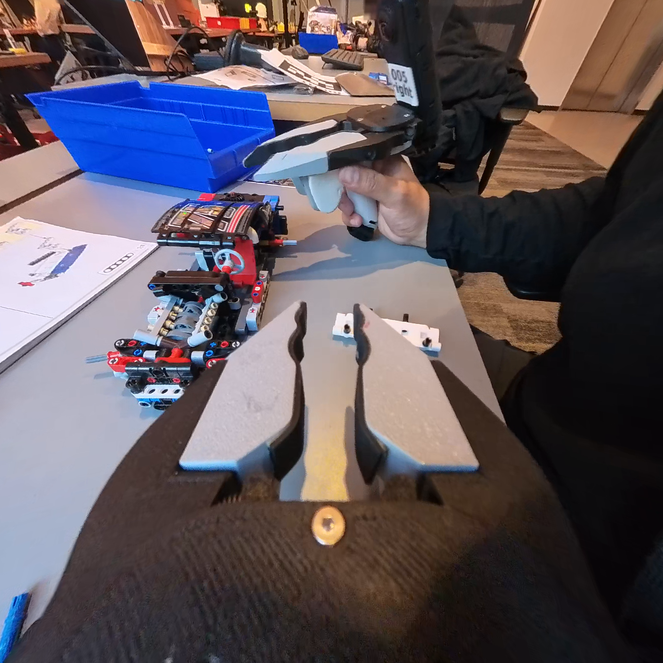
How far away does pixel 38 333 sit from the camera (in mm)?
226

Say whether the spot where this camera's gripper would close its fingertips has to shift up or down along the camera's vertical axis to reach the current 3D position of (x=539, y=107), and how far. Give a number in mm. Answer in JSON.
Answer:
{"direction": "up", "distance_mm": 3559}

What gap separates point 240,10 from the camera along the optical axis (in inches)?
179.05

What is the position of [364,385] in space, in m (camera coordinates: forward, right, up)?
(0.084, 0.010, -0.016)

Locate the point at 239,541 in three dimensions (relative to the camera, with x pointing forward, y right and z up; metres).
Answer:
(0.048, -0.016, -0.036)

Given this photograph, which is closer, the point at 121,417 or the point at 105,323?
the point at 121,417

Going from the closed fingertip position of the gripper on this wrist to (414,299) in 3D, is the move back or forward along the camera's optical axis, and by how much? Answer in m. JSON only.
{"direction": "forward", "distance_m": 0.125}

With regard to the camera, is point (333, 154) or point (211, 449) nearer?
point (211, 449)

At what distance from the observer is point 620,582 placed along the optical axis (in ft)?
0.468

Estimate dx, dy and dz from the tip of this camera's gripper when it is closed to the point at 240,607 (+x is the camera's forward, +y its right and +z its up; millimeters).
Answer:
(-111, -13, -56)

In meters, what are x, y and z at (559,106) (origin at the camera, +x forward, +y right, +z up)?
(4.382, 3.593, 3.549)

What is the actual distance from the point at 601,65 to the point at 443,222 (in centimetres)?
638.5

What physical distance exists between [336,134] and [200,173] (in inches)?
10.25

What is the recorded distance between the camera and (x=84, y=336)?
23.2 centimetres

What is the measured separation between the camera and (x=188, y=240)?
0.216 metres

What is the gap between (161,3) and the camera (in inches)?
95.20

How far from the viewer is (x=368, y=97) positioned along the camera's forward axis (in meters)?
0.625

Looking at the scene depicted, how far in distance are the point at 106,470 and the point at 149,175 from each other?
466 mm

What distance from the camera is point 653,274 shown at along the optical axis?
0.145 m

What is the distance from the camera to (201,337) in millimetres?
184

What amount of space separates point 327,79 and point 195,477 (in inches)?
39.44

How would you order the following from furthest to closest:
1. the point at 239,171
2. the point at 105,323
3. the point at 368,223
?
the point at 239,171
the point at 368,223
the point at 105,323

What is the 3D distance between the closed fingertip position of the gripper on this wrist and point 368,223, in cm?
21.6

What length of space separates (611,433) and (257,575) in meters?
0.207

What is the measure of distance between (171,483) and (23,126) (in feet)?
8.808

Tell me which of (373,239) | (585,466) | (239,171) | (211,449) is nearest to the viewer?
(211,449)

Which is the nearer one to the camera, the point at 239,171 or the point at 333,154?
the point at 333,154
